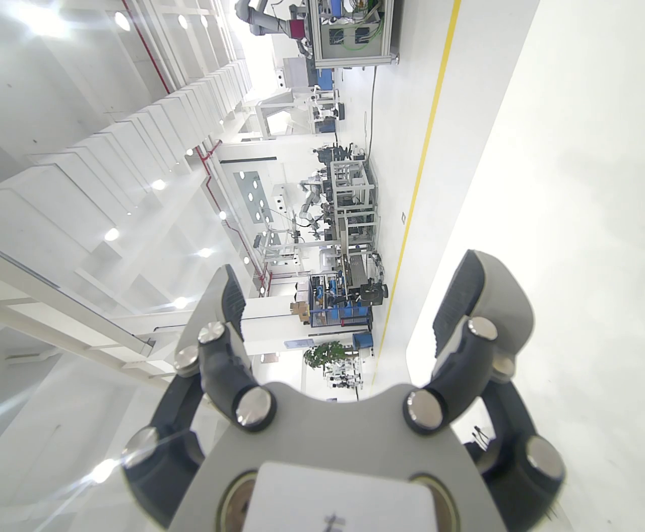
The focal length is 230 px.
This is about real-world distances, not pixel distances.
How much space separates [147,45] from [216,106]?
147.5 cm

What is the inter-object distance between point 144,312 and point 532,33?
6656 mm

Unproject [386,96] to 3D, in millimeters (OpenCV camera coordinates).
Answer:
(585, -2016, 2963)

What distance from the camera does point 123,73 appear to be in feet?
14.001

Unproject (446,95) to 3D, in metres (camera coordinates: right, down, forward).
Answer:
(0.746, -1.100, 1.604)

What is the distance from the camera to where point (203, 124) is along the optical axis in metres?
5.085

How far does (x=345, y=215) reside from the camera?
443.2 cm

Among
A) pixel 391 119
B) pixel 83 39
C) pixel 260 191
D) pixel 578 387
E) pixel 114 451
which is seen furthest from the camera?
pixel 260 191

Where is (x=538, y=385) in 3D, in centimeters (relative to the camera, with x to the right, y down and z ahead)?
(23.2, 16.1, 26.5)

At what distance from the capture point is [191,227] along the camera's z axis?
578.3 centimetres

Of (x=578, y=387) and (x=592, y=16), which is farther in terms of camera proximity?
(x=578, y=387)

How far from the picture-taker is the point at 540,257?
249 millimetres

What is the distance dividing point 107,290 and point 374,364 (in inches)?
224.81

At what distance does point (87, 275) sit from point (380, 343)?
18.132ft

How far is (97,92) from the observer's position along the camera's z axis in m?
3.881

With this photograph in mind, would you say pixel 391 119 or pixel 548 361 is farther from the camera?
pixel 391 119

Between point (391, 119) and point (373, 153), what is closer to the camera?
point (391, 119)

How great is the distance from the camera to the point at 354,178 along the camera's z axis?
4470 mm

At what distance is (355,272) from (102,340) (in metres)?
4.956

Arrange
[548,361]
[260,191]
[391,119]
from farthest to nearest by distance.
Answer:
[260,191]
[391,119]
[548,361]

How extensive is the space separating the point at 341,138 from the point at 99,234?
19.494 ft

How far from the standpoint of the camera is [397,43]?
2373mm

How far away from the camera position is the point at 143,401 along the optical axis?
5029 mm
